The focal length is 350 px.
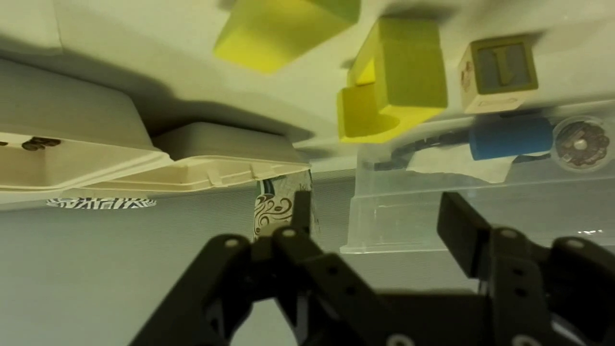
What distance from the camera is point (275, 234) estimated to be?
0.122m

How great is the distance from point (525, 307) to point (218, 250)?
0.083m

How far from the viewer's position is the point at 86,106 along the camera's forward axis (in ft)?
0.643

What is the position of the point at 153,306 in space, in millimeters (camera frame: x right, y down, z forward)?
(-320, 272, 725)

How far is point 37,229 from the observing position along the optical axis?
84.9 cm

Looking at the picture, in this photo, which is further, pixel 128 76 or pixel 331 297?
pixel 128 76

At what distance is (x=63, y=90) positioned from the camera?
19.2cm

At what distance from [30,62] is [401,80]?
0.188 m

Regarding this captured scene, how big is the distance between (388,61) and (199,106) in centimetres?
15.7

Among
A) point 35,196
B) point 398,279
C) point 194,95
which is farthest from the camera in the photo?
point 35,196

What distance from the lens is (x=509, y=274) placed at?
3.65 inches

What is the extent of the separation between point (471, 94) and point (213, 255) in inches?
6.27

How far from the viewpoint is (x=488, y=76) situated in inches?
7.17

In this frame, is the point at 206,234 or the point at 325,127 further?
the point at 206,234

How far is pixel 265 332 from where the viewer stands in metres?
0.623

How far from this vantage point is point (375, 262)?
0.579 m

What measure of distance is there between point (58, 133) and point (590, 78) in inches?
12.97

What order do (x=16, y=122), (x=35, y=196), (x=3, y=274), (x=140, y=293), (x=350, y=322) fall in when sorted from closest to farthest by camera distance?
(x=350, y=322) < (x=16, y=122) < (x=35, y=196) < (x=140, y=293) < (x=3, y=274)

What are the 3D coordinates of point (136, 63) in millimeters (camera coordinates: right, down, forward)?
(-94, -60, 192)

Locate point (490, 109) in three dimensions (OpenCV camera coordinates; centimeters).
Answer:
(10.4, -3.7, 20.3)

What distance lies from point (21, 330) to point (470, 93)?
1048 millimetres

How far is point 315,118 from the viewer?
0.302m

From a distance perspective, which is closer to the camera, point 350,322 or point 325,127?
point 350,322
